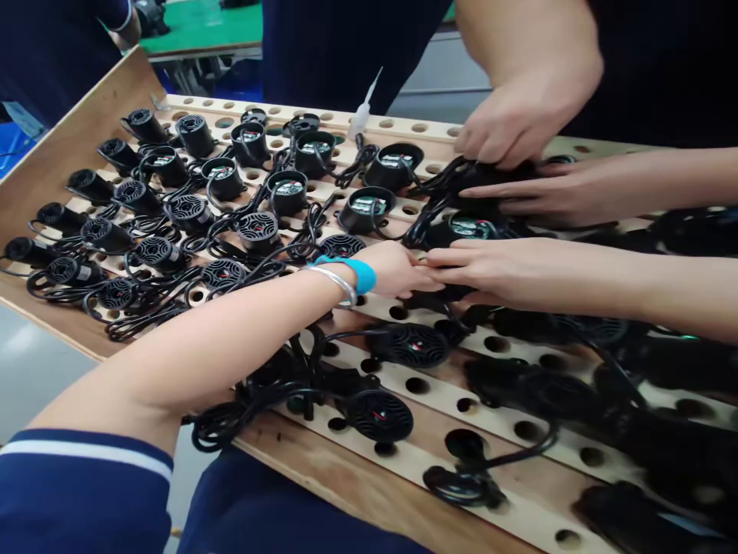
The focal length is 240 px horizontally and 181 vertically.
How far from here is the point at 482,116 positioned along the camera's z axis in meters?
0.36

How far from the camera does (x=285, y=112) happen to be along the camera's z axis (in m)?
0.46

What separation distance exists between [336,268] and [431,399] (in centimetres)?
26.0

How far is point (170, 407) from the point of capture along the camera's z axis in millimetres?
101

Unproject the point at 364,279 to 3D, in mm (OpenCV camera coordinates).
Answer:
(-4, 3, 227)

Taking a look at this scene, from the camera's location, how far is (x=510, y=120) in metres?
0.35

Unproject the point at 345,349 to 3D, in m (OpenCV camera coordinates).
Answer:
(-0.028, 0.123, 0.344)

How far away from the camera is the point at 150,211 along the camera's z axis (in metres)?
0.30

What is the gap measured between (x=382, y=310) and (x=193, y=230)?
0.31 meters

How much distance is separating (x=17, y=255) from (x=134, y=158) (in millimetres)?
313

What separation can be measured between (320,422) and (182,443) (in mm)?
183

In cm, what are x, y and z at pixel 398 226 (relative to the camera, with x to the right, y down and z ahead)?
(3.7, -10.1, 43.8)

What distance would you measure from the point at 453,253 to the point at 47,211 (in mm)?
578

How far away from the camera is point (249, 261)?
311 millimetres

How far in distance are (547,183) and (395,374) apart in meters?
0.32

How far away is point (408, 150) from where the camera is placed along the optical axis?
40.2 cm

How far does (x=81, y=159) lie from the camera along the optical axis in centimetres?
27.3

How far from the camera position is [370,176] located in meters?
0.42
